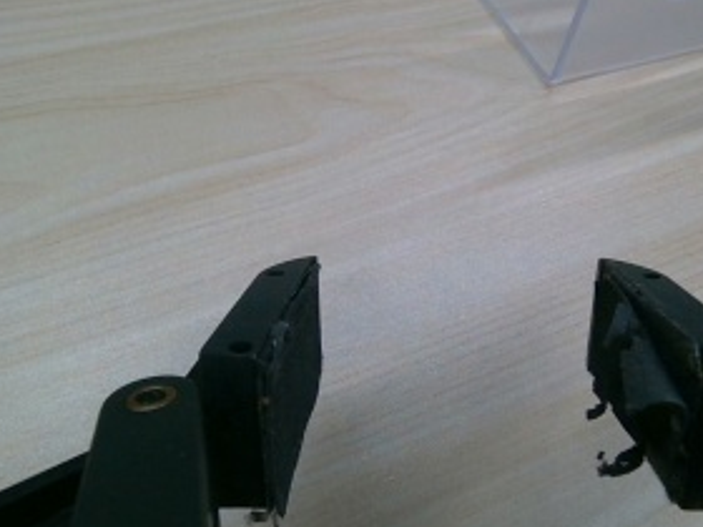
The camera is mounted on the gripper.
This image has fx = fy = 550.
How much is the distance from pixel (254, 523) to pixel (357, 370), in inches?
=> About 1.5 in.
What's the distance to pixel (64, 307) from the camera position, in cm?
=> About 13.6 cm.
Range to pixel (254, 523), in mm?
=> About 111 mm.
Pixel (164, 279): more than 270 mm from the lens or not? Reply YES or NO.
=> NO.
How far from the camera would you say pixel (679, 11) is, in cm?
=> About 16.4 cm.
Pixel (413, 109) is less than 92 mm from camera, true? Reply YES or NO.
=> NO.
